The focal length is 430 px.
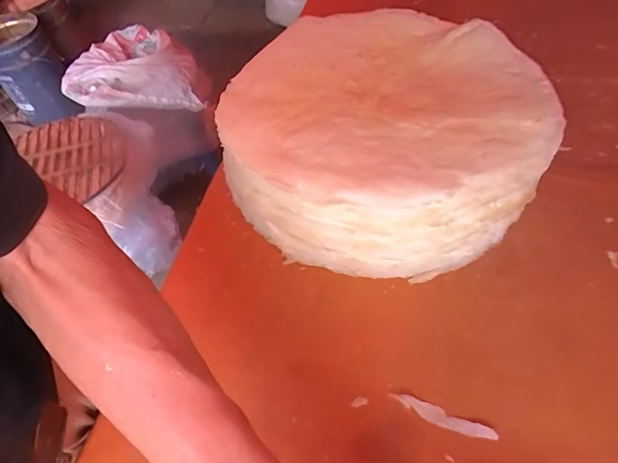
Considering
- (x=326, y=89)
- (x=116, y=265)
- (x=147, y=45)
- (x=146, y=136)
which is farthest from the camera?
(x=147, y=45)

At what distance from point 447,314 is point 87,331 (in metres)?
0.334

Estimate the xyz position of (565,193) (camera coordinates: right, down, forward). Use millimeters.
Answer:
(314, -46, 530)

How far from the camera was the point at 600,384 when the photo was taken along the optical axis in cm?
38.6

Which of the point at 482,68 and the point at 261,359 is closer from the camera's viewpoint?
the point at 261,359

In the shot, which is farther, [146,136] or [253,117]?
[146,136]

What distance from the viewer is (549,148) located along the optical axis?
0.432 meters

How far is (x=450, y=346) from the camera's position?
0.420m

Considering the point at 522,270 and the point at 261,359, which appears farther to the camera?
the point at 522,270

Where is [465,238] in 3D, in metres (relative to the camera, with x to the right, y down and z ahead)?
(0.161, 0.007, 0.445)

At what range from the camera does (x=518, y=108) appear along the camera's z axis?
0.457 meters

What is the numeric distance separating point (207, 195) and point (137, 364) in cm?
32.7

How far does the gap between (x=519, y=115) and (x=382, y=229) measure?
191 mm

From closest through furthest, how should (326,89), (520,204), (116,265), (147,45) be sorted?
(116,265) < (520,204) < (326,89) < (147,45)

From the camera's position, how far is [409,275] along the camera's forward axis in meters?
0.464

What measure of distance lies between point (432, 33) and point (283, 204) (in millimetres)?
329

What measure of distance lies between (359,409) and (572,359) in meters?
0.207

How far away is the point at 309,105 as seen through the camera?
488 mm

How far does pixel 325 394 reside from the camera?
0.396 meters

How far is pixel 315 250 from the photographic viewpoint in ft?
1.517

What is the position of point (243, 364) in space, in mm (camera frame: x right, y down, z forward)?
(-65, 131, 417)

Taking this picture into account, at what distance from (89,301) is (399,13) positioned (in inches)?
21.55

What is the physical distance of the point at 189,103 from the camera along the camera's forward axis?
1.313 meters
